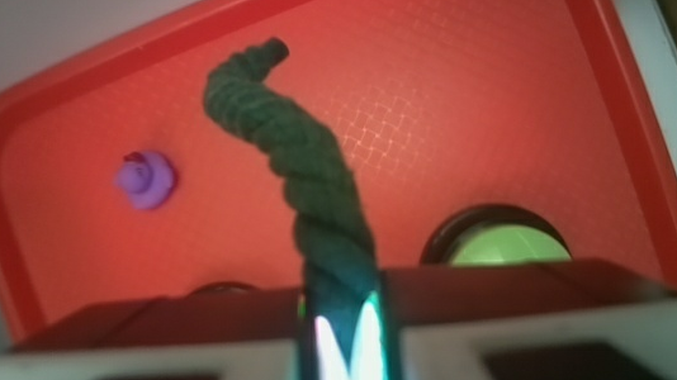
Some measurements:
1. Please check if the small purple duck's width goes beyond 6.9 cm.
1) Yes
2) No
2) No
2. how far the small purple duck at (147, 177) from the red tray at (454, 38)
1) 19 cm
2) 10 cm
1) 19 cm
